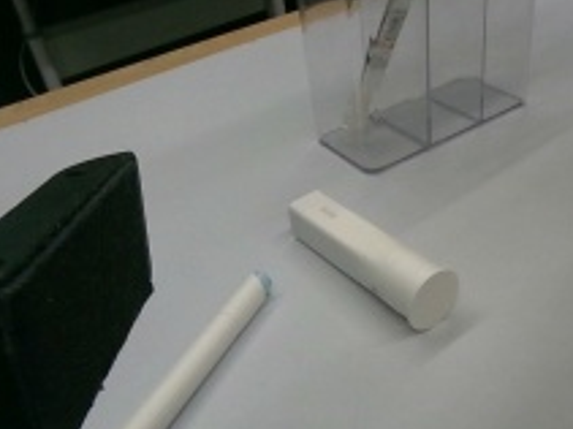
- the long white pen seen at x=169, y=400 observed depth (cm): 21.7
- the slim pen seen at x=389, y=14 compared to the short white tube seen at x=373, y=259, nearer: short white tube
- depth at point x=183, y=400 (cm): 22.1
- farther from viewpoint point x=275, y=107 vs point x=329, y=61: point x=275, y=107
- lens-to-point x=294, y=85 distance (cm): 45.1
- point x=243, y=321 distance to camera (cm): 24.6
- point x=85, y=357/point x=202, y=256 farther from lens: point x=202, y=256
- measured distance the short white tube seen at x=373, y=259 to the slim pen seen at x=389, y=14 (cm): 12.4
